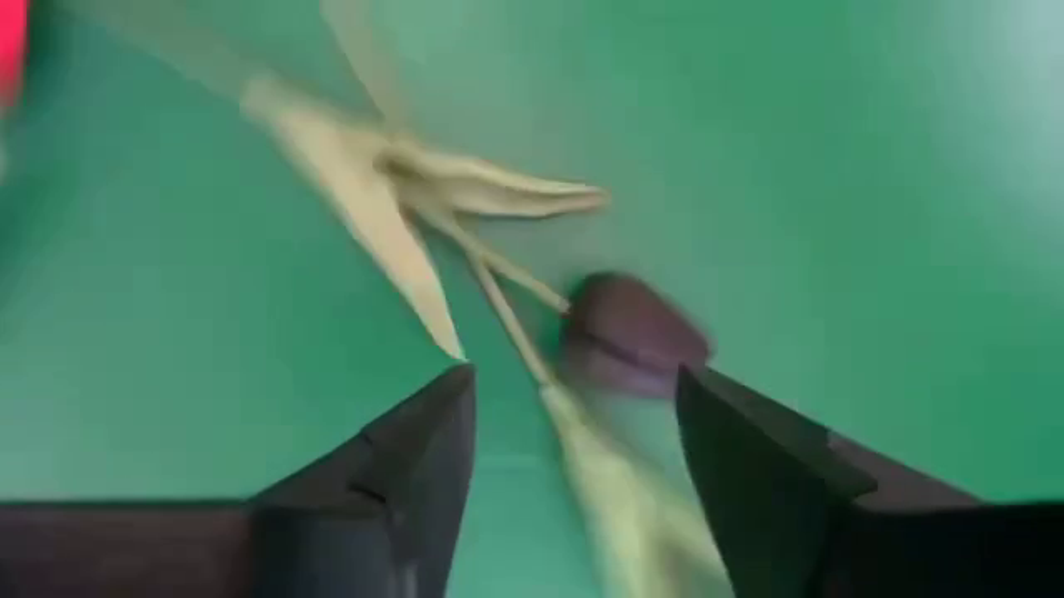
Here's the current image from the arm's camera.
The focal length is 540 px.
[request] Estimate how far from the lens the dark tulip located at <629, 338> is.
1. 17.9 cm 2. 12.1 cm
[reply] 1. 17.9 cm
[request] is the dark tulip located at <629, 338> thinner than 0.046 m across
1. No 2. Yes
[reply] 2. Yes
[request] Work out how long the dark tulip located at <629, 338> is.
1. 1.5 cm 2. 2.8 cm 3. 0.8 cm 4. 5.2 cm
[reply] 4. 5.2 cm
